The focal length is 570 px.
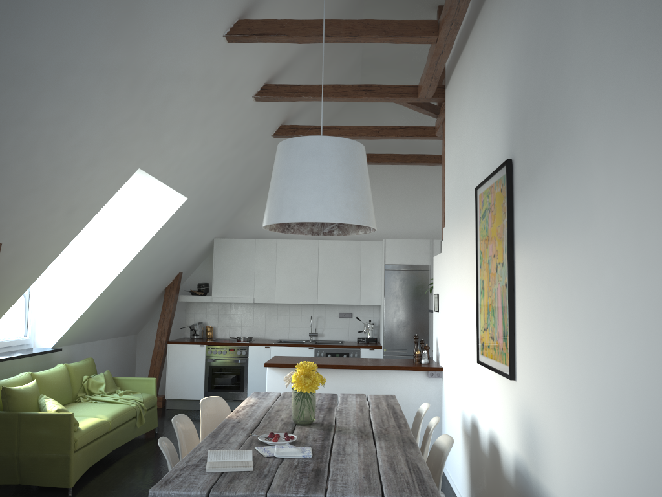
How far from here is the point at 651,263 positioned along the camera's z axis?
1.66 metres

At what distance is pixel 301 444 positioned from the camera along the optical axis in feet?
9.71

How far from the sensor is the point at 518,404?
2.96m

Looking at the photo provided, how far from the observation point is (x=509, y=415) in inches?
122

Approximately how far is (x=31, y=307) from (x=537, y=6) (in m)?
5.61

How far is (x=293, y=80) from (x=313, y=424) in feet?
13.3

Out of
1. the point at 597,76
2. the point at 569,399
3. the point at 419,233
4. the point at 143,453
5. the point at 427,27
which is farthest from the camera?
the point at 419,233

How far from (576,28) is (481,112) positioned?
1648 millimetres

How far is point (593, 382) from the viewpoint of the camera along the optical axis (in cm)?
205

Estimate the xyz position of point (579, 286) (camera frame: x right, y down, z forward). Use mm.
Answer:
(948, 144, 2186)

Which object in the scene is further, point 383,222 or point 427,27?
point 383,222

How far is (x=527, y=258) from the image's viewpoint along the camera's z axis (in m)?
2.83

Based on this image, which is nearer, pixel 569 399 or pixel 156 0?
pixel 569 399

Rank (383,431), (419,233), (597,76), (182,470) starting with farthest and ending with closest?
(419,233), (383,431), (182,470), (597,76)

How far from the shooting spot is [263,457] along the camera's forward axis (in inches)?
106

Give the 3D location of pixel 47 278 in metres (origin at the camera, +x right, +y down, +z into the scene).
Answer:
(-3.06, 0.32, 6.18)

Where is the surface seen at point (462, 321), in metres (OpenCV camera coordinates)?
(1.02, 0.57, 4.47)

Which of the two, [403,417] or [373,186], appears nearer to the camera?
[403,417]

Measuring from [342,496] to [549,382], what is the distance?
102 cm

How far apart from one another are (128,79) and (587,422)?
3.30 metres

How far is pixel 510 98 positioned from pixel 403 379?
9.99ft

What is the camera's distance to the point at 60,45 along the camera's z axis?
3042 mm

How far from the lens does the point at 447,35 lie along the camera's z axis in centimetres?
424
